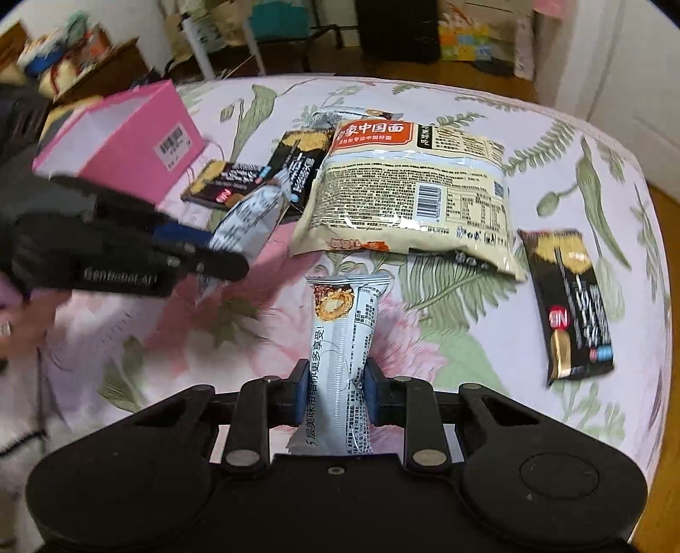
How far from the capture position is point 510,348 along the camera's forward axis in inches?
7.40

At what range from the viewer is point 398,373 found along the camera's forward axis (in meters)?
0.197

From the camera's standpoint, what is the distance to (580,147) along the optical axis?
0.258m

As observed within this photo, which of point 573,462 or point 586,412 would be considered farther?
point 586,412

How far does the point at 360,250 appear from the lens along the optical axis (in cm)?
24.1

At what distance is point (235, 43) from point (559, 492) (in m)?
1.844

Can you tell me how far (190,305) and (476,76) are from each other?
1541mm

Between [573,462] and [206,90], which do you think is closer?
[573,462]

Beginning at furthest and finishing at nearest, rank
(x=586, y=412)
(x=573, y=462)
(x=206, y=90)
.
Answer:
(x=206, y=90) > (x=586, y=412) > (x=573, y=462)

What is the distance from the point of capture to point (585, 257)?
185 millimetres

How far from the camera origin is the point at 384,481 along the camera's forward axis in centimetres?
5.2

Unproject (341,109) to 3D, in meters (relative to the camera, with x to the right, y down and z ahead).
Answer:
(0.006, -0.197, 0.296)

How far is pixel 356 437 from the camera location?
12.4 centimetres

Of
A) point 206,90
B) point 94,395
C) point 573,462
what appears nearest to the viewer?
point 573,462

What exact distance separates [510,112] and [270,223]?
33.2 cm

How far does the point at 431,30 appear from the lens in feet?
3.329

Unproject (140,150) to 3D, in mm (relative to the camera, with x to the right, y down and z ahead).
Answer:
(-216, -158, 273)

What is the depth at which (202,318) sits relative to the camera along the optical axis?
23.7cm

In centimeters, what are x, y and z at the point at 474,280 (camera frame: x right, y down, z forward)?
(10.0, -1.0, 21.4)

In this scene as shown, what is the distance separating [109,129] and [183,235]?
425mm

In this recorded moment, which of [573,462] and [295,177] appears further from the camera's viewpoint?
[295,177]

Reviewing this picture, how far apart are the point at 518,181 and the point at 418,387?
0.246 m

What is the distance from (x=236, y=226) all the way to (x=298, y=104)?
272mm
